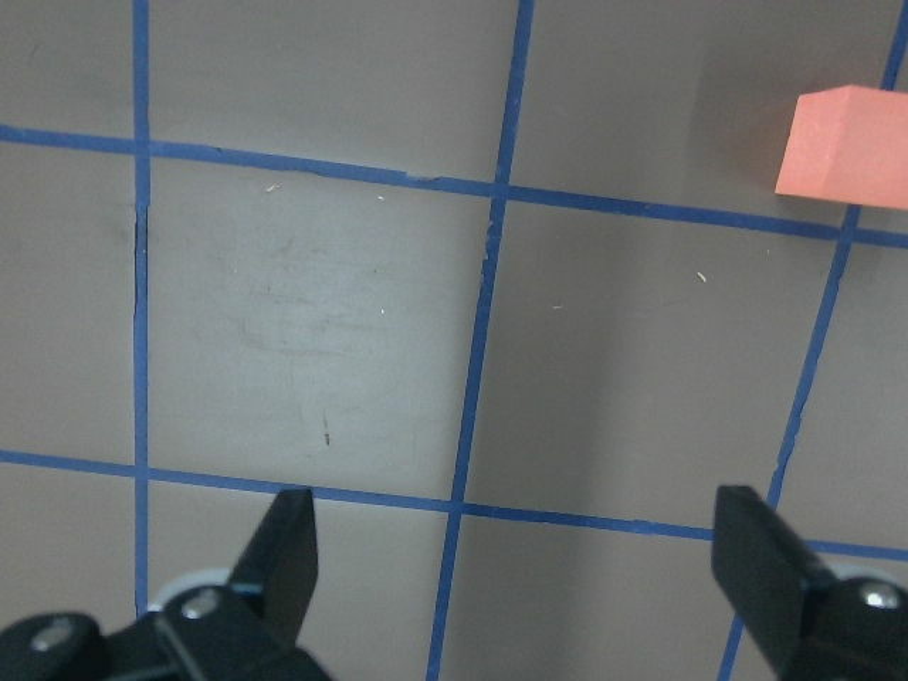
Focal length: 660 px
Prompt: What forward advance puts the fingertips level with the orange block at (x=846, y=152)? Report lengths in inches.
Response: 9.9 inches forward.

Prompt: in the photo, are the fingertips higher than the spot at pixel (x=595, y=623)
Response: Yes.

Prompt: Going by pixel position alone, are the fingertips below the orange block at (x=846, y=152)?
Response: Yes.

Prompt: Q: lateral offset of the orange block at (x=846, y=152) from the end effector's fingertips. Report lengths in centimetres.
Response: 20.2 centimetres to the right.

